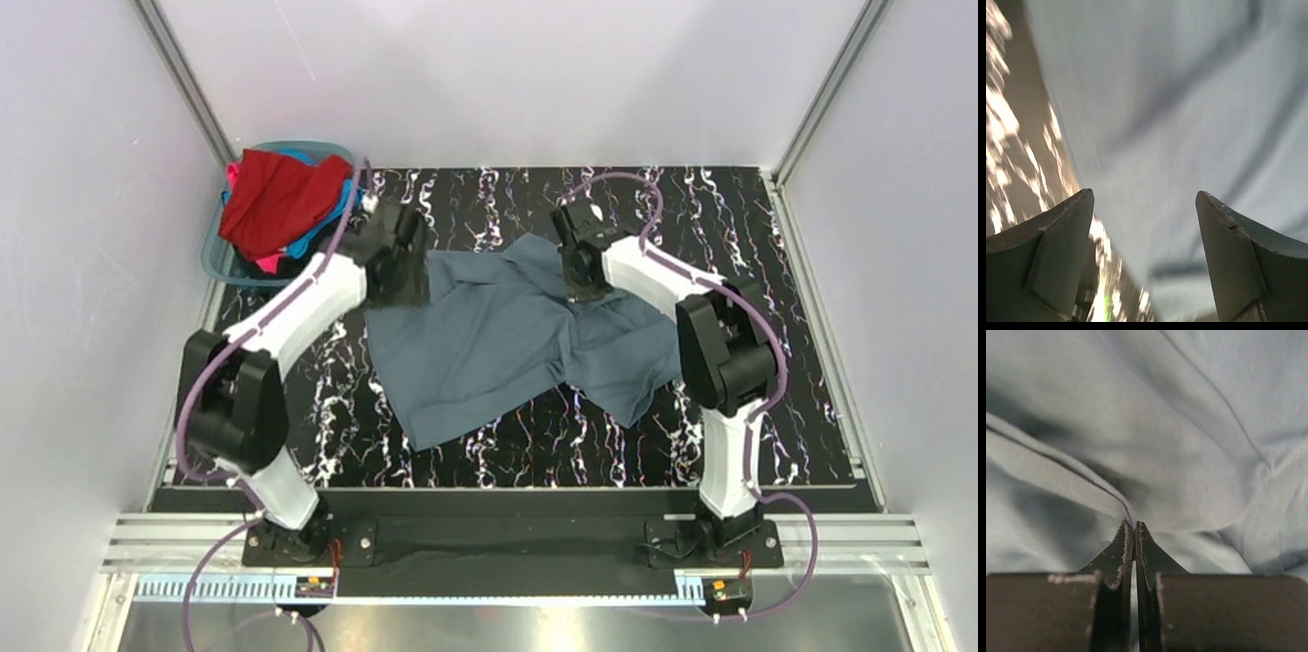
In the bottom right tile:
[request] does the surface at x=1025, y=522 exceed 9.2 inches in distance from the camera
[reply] no
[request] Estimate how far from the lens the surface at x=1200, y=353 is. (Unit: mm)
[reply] The depth is 154 millimeters.
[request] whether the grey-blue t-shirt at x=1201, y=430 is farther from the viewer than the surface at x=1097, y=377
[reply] yes
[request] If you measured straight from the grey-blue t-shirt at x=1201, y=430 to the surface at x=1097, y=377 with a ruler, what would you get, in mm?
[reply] They're about 70 millimeters apart.
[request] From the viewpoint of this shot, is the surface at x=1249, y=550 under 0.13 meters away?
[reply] no
